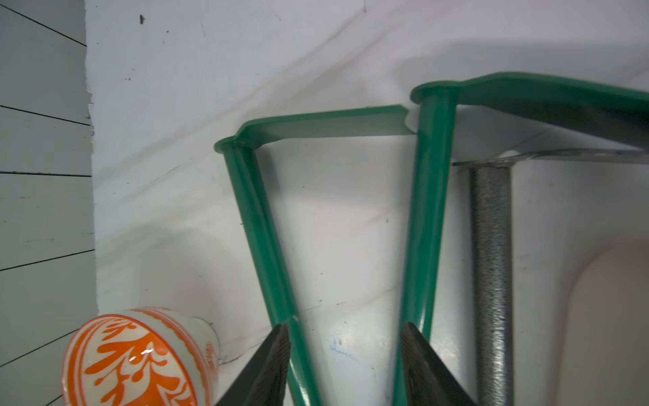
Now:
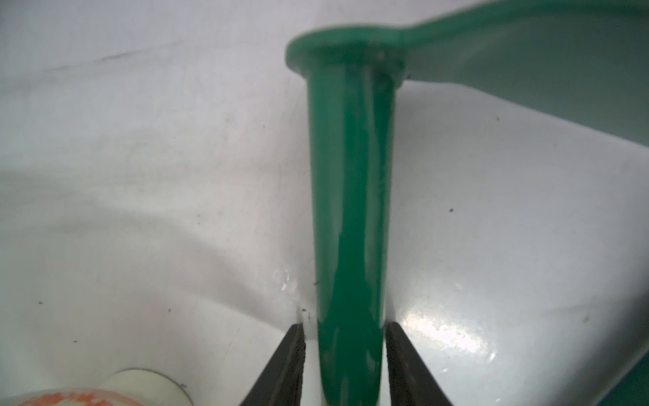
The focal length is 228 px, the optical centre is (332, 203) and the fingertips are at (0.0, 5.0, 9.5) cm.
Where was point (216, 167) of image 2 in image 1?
[210, 199]
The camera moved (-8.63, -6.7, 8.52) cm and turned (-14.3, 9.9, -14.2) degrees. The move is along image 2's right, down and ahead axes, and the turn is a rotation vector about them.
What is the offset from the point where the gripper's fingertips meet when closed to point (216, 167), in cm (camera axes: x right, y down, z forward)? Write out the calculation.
Same point in image 1: (210, 199)
Lens distortion: small
Corrected for the turn = (210, 199) rotated by (14.3, -9.9, 14.2) degrees = (158, 95)
Disparity in y = 95 - 167 = -72 px
Pixels from centre = 95 - 203 = -108 px
Depth = (focal length × move down - pixels from centre × move ahead) / disparity = (228 × (-6.7) - (-108) × 8.52) / (-72) = (-1527.6 - (-920.16)) / (-72) = -607.44 / (-72) = 8.4 cm
Right of the camera = (x - centre x) × depth / focal length = (216 - 332) × 8.4 / 228 = -4.3 cm
Down from the camera = (y - centre y) × depth / focal length = (167 - 203) × 8.4 / 228 = -1.3 cm
From the fingertips = (right, down, depth) - fingertips = (-4.3, -1.3, 8.4) - (0.0, 5.0, 9.5) = (-4.3, -6.3, -1.1) cm
Between the fingers? no
